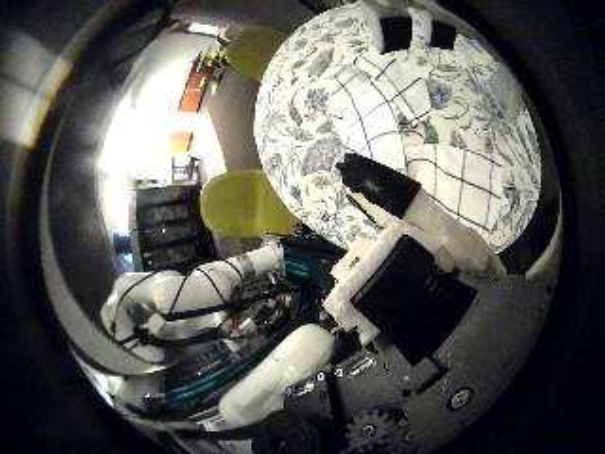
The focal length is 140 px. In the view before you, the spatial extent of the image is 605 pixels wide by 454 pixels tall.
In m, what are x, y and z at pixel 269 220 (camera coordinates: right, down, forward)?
(-0.223, -0.024, 1.015)

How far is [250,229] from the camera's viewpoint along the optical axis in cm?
102.8

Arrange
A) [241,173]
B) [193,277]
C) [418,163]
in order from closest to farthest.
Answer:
[418,163] < [193,277] < [241,173]

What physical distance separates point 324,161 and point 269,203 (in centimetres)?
73.0

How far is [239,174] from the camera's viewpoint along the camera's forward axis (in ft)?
2.87

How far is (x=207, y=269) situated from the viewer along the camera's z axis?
13.13 inches

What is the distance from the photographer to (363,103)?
7.44 inches

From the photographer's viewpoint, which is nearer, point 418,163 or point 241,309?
point 418,163

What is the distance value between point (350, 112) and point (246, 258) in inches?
19.66

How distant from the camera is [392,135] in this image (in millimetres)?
166

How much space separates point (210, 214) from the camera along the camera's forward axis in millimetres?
828

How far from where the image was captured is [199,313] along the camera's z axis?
0.22 m

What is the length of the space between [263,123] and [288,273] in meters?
0.56

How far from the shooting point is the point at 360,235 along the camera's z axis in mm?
288

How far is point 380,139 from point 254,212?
3.191 ft

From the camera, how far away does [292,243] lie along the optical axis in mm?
512

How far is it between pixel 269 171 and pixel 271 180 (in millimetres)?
33

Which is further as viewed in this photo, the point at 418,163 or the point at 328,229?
the point at 328,229

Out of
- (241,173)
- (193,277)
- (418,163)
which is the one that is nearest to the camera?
(418,163)

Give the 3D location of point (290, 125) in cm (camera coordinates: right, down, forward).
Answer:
(-3.0, -28.0, 36.1)

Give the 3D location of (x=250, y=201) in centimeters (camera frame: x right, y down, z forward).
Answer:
(-35.8, -16.0, 99.0)

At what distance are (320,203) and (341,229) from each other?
8.0 cm

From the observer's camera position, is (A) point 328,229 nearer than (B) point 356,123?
No
